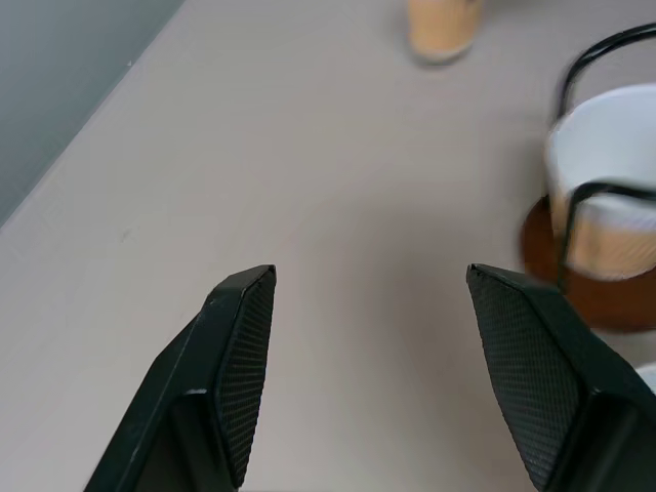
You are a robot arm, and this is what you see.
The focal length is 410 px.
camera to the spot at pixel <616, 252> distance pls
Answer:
209 mm.
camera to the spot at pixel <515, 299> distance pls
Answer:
77 mm.
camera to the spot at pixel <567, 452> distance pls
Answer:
62 mm.
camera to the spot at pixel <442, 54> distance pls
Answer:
366 mm.
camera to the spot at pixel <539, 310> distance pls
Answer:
71 mm.
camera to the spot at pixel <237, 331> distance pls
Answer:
70 mm.
